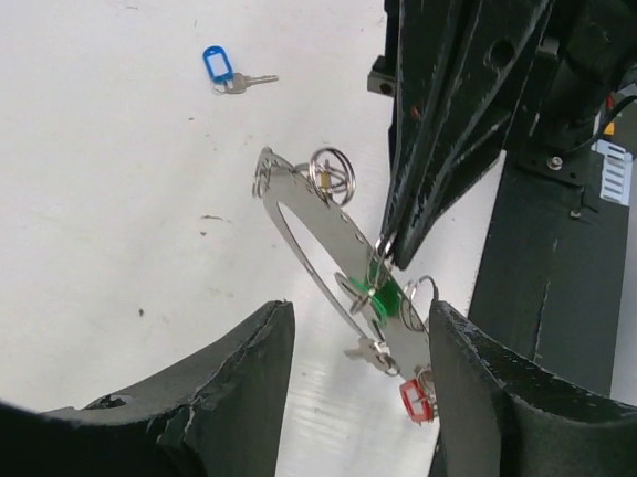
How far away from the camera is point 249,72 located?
49.4 cm

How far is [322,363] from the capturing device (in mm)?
372

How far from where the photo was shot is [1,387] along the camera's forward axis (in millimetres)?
361

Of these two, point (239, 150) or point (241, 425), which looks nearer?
point (241, 425)

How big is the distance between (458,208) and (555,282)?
0.356 ft

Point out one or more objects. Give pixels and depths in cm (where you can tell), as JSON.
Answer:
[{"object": "silvery key", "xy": [373, 353]}, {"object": "keyring", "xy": [301, 235]}, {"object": "green tag", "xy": [377, 298]}, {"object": "red tag", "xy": [413, 400]}, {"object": "blue tag", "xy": [217, 65], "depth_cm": 49.0}]

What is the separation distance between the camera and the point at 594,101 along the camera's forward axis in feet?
1.440

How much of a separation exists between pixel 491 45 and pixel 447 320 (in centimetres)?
9.4

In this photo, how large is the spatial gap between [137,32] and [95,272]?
0.262 meters

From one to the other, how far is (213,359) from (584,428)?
0.237ft

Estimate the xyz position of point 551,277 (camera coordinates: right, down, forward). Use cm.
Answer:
(20.7, 3.5, 40.7)

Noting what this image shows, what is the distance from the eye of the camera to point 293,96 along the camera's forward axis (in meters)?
0.482

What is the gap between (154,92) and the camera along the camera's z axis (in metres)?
0.479

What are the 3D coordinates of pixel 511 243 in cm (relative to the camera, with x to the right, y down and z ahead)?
(17.5, 0.5, 42.1)

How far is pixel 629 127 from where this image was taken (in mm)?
485

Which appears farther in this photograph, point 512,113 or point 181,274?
point 181,274

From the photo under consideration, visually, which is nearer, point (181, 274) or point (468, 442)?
point (468, 442)

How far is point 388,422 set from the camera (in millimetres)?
354
